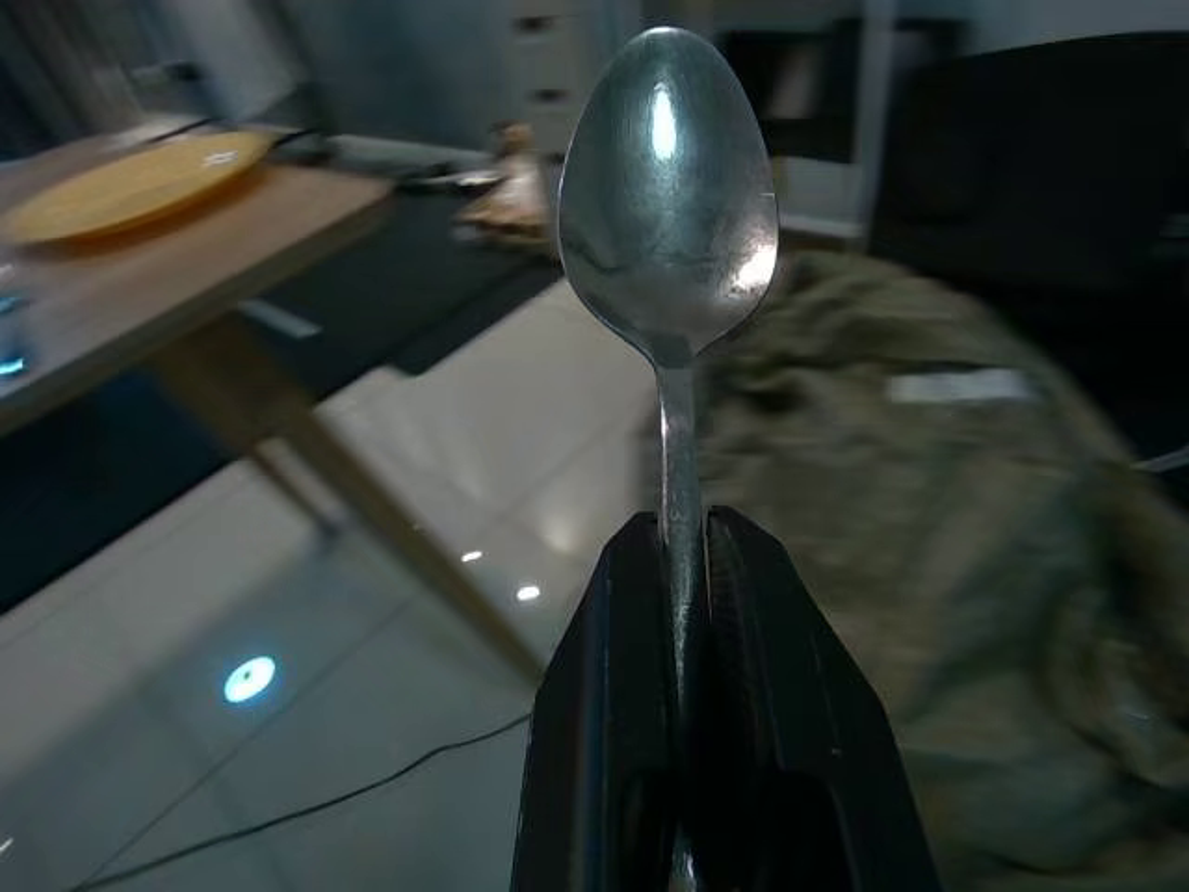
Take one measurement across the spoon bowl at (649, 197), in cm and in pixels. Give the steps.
Real span ≈ 4.0 cm
Endpoints: (558, 197), (775, 197)
Apparent span = 775 - 558 = 217 px
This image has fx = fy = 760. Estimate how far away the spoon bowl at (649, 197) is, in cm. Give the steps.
Distance = focal length · real span / apparent span = 760 · 4.0 / 217 = 14.0 cm
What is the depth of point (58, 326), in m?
0.444
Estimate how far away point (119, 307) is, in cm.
44.7
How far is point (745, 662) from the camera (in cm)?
7.4
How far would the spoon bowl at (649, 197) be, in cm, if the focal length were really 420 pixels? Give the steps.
Distance = focal length · real span / apparent span = 420 · 4.0 / 217 = 7.7 cm
